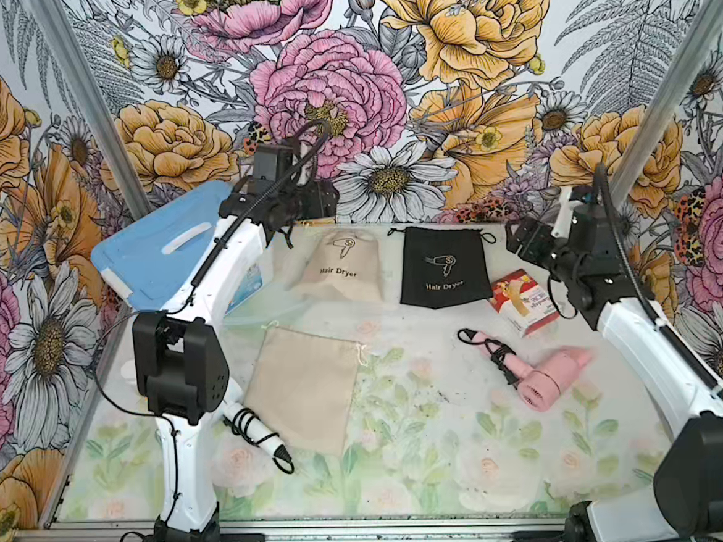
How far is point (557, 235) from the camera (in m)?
0.752
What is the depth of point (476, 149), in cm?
110.9
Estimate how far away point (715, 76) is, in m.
0.874
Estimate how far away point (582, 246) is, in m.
0.661
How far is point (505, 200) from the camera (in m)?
1.232
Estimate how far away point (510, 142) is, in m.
1.098
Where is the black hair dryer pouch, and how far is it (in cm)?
(445, 265), 115.6 cm
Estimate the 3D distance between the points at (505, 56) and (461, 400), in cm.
69.4
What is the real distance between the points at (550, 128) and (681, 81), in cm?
25.4
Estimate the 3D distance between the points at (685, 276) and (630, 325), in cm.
53.3
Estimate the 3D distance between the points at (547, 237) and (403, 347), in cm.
40.0
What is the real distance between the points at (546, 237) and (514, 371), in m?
0.315
